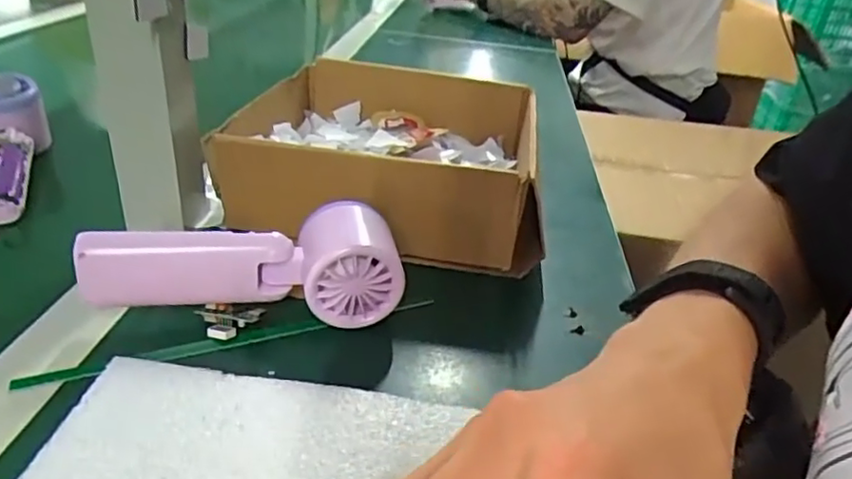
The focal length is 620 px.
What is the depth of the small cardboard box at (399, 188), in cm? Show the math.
Edges: (202, 138), (537, 186)
Real size ≈ 26.9 cm
Apparent size = √((537 − 202)² + (186 − 138)²) = 338 px
Depth = focal length × real size ÷ apparent size = 620 × 26.9 ÷ 338 = 49.3 cm
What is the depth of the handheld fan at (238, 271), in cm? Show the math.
Edges: (73, 263), (402, 263)
Real size ≈ 18.4 cm
Apparent size = 402 − 73 = 329 px
Depth = focal length × real size ÷ apparent size = 620 × 18.4 ÷ 329 = 34.7 cm
